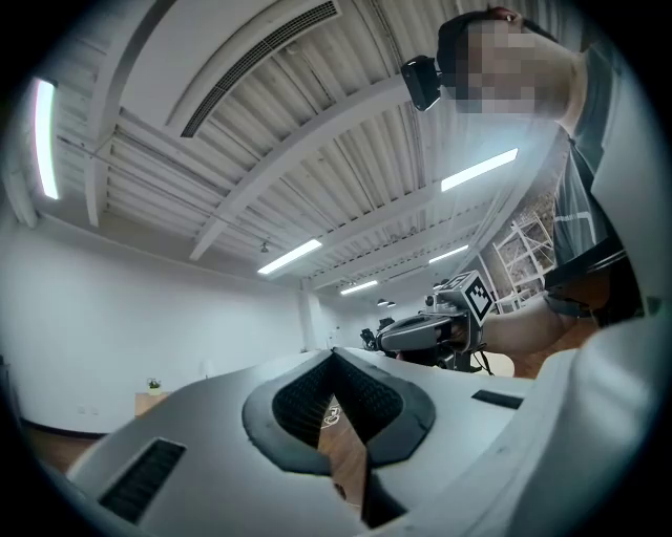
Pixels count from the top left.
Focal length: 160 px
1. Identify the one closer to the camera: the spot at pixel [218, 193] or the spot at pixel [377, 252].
Going with the spot at pixel [218, 193].
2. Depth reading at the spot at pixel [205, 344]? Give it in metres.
1.88 metres or so.
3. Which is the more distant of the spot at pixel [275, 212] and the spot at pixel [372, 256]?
The spot at pixel [372, 256] is more distant.
